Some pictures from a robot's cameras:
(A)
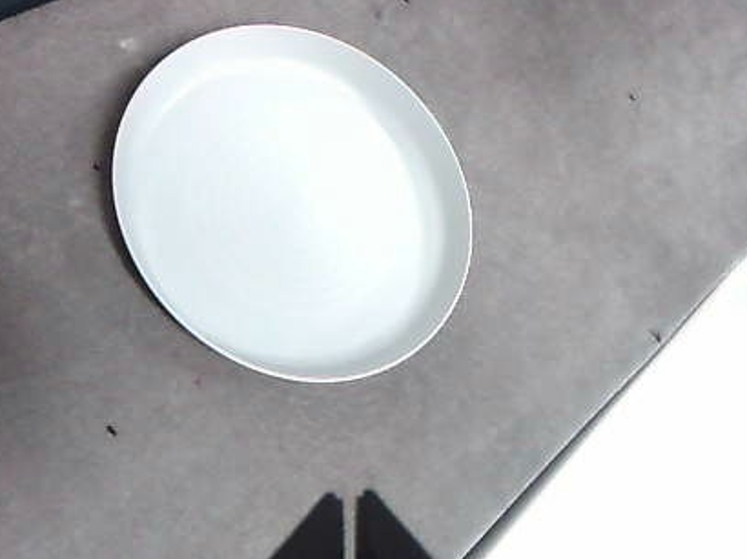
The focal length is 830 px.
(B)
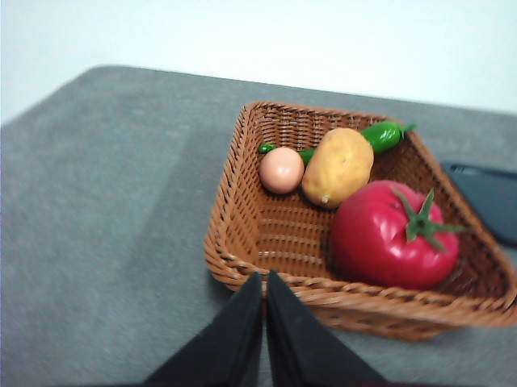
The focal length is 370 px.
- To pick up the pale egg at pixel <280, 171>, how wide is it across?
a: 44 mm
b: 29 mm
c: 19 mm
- a
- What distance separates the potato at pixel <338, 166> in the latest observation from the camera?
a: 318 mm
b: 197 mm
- a
